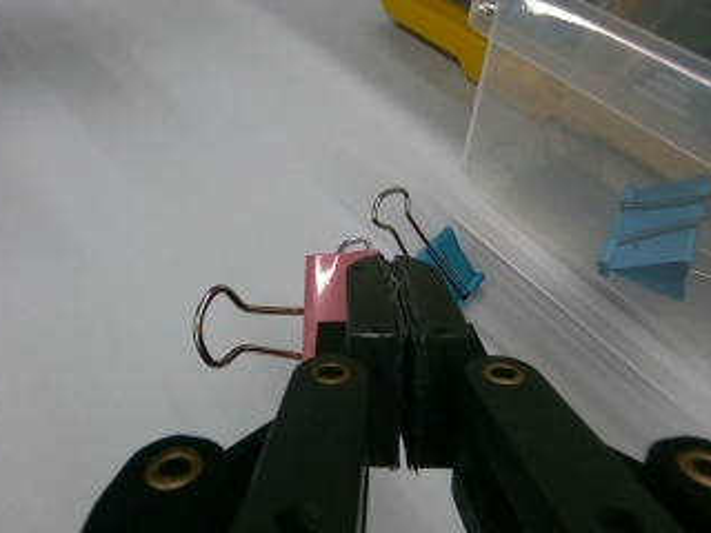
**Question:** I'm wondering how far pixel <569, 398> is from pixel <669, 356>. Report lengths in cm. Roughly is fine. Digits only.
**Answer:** 4

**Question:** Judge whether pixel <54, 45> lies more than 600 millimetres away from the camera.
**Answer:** no

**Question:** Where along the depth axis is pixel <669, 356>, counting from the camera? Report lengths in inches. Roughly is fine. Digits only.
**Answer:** 7

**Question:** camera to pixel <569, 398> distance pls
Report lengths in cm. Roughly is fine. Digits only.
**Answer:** 17

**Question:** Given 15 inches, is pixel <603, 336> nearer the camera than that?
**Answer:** yes

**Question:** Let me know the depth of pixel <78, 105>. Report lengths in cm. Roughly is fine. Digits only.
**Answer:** 26

